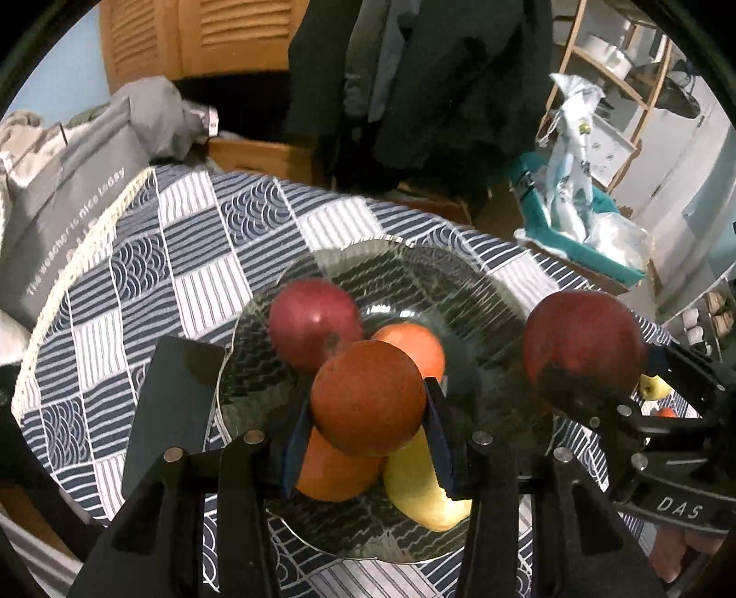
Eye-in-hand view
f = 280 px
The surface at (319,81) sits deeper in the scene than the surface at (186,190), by nine centimetres.
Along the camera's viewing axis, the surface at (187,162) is fifty-four centimetres out.
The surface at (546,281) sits twenty-seven centimetres from the camera.
